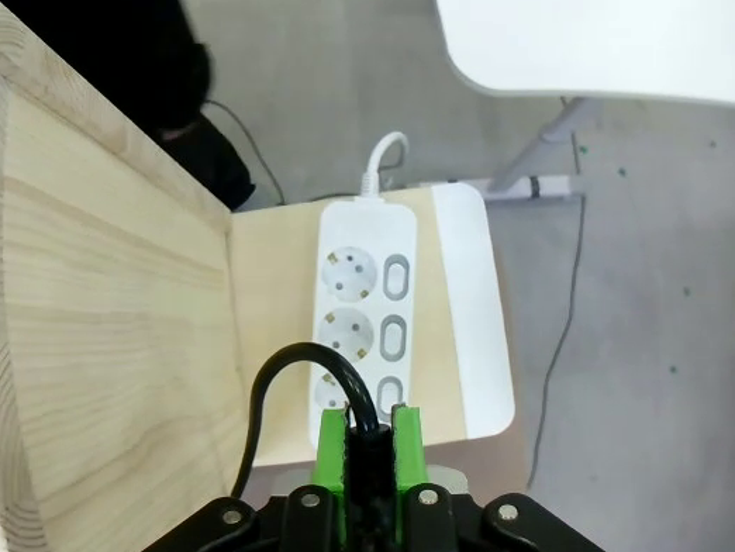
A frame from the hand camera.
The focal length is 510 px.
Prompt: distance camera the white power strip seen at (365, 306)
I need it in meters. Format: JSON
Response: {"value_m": 0.347}

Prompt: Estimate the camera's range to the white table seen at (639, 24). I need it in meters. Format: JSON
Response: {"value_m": 0.491}

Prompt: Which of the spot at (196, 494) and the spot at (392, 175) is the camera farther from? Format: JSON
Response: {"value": "spot at (392, 175)"}

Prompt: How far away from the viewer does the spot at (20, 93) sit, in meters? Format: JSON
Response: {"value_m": 0.123}

